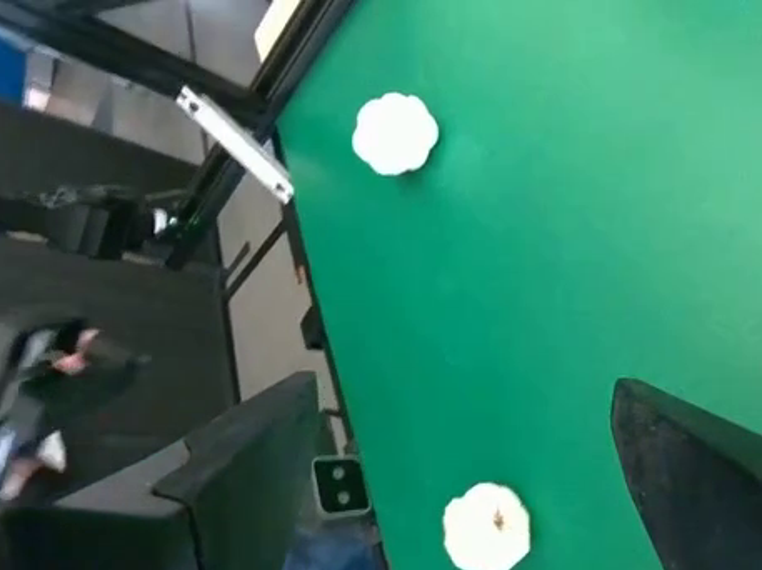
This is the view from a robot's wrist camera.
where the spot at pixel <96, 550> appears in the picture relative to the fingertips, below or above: Below
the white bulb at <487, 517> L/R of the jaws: Right
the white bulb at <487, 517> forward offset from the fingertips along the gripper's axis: 12.9 centimetres
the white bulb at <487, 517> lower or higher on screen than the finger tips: Lower
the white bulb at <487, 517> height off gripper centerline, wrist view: Down by 14.7 centimetres
